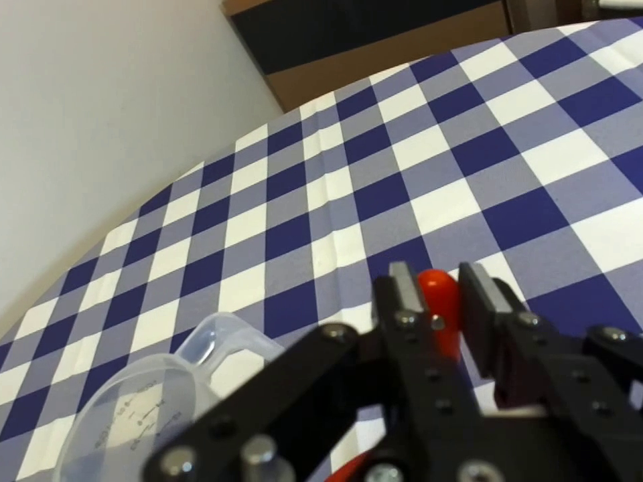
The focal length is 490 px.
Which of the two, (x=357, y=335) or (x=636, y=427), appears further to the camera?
(x=357, y=335)

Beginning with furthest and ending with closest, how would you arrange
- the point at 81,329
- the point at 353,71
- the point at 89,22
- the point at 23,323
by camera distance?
the point at 353,71 → the point at 89,22 → the point at 23,323 → the point at 81,329

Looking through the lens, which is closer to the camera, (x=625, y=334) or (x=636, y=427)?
(x=636, y=427)

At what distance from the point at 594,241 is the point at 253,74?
103.3 cm

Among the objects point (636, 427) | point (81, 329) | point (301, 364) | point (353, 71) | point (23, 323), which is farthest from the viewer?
point (353, 71)

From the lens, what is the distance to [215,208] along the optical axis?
0.53 m

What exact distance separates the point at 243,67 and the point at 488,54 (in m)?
0.79

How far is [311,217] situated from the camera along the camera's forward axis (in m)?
0.44

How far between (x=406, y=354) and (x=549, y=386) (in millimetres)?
29

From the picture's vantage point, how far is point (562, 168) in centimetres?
33.3

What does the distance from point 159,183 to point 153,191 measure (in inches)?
0.75

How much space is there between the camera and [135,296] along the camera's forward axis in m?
0.49

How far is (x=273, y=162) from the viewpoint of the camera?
0.54 meters

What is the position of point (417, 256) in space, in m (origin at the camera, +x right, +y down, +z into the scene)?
(0.068, 0.011, 0.344)

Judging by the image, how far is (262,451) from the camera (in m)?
0.08

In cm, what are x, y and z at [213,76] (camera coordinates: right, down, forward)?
(-22.8, -35.0, 105.8)

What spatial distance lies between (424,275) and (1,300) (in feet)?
2.21

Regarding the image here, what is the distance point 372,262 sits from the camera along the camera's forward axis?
362 mm

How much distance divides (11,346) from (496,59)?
58.1 cm

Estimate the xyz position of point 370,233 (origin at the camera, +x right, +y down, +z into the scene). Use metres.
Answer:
(0.039, -0.006, 0.384)

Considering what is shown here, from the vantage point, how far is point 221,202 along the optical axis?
0.54m

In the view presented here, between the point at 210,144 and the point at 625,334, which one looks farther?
the point at 210,144

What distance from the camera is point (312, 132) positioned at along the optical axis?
1.786ft
